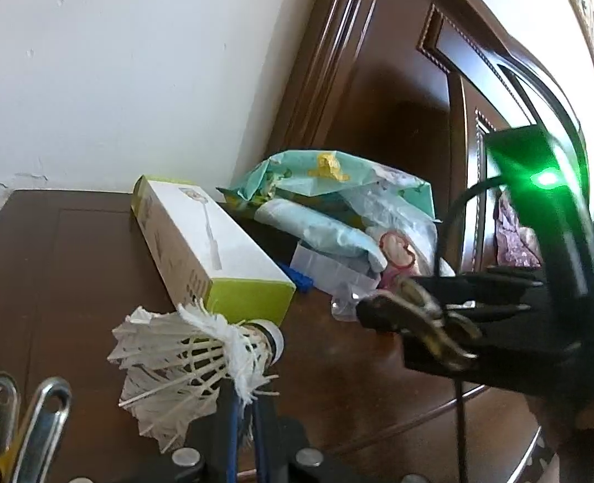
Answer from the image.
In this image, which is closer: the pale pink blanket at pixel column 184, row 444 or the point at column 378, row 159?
No pale pink blanket in view.
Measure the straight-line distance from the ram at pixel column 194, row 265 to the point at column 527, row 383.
No ram in this image.
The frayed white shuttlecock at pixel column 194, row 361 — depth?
0.115 m.
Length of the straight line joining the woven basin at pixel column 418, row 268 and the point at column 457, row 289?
Can't see any woven basin.
